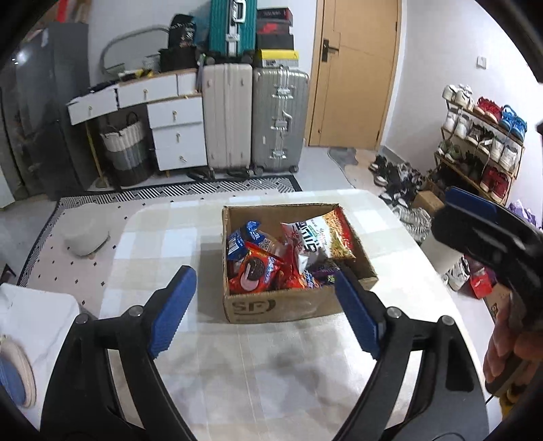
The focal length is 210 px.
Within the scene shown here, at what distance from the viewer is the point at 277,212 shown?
1.392 feet

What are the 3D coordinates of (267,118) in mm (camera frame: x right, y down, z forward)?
(10, -759, 1546)

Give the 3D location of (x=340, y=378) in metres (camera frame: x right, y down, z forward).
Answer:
(0.132, 0.291, 0.264)

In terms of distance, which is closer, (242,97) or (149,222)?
(149,222)

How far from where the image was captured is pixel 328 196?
688 millimetres

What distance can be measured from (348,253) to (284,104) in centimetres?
146.6

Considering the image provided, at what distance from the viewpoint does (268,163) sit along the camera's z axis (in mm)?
1824

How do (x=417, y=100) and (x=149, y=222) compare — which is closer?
(x=149, y=222)

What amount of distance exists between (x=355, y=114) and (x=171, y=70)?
2133 mm

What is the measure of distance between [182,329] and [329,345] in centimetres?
27.6

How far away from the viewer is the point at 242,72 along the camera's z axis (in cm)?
127.1

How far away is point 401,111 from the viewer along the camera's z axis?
215.8cm

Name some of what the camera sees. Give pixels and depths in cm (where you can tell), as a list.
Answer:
- checked table (258,373): 27.7 cm
- shoe rack (479,142)
- wooden door (353,71): 186.5 cm
- blue packet (244,236): 38.4 cm
- red cookie packet (255,275): 33.3 cm
- grey cushion (87,232): 93.2 cm

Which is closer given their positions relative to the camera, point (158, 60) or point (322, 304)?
point (322, 304)

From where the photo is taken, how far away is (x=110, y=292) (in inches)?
14.11

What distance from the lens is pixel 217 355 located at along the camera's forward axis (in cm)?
29.8

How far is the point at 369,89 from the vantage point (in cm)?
203.8

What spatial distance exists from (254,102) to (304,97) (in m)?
0.402
